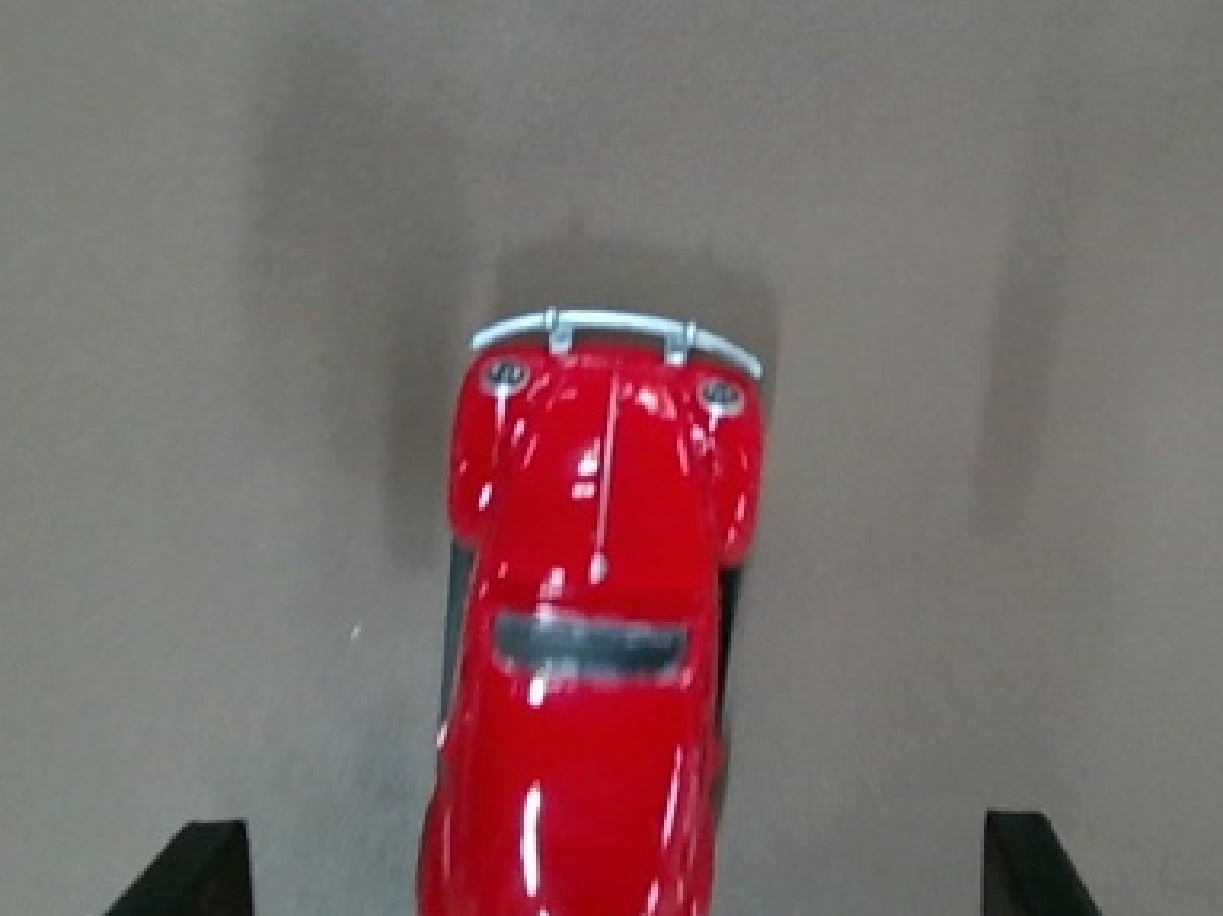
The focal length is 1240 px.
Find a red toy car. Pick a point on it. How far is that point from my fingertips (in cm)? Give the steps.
Where the fingertips would meet: pixel (625, 842), depth ≈ 16.4 cm
Red toy car: pixel (605, 426), depth ≈ 16.6 cm
Ahead = object depth - fingertip depth = 16.6 - 16.4 = 0.2 cm
Right of the fingertips ≈ -0.3 cm
Down from the fingertips ≈ -5.5 cm
Total distance = √(ahead² + right² + down²) = √(0.2² + (-0.3)² + (-5.5)²) = 5.5 cm
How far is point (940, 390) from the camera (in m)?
0.198
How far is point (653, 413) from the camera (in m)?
0.168
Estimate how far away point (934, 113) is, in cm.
19.0
